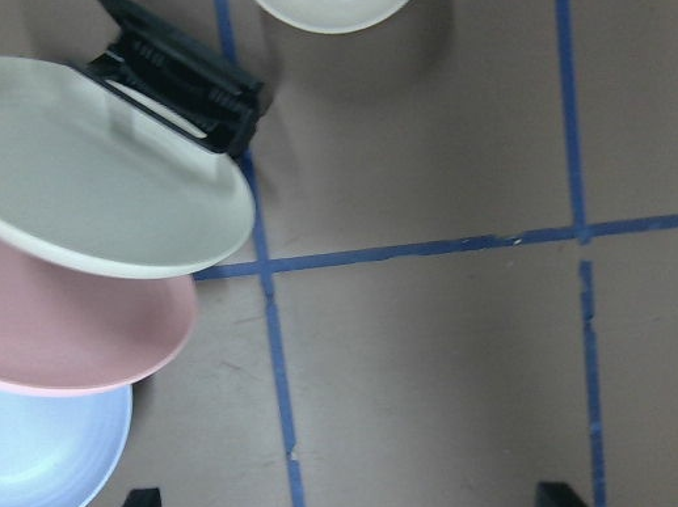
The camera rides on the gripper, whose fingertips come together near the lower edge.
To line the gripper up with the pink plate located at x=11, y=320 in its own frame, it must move 0.5 inches up.
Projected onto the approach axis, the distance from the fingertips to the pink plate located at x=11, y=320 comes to 7.7 inches.
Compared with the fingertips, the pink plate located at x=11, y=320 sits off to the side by 7.1 inches left.
